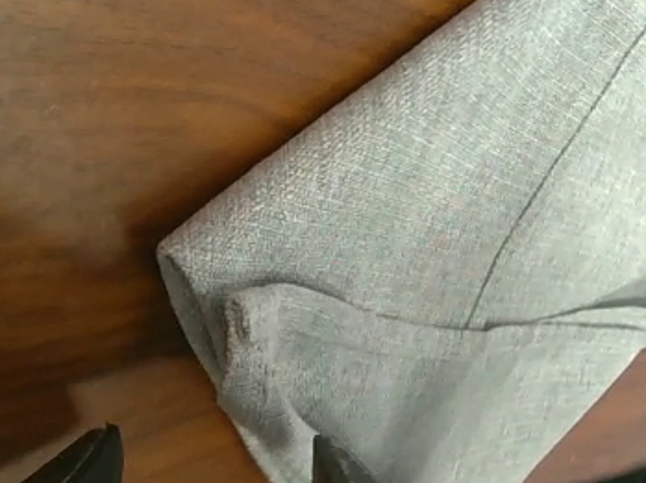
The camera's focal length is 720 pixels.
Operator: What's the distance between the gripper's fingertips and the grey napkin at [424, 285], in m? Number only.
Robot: 0.104
